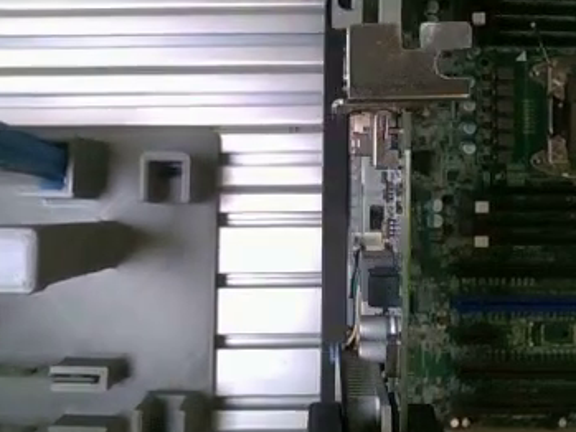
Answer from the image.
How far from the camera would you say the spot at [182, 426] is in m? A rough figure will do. 0.39
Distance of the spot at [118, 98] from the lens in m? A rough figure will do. 0.43
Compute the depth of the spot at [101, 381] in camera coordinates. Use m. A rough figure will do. 0.41
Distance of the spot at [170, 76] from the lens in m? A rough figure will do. 0.43
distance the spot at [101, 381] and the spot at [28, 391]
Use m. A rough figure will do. 0.06
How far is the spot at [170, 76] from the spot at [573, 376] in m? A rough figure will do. 0.32
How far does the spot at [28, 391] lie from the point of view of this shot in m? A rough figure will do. 0.43
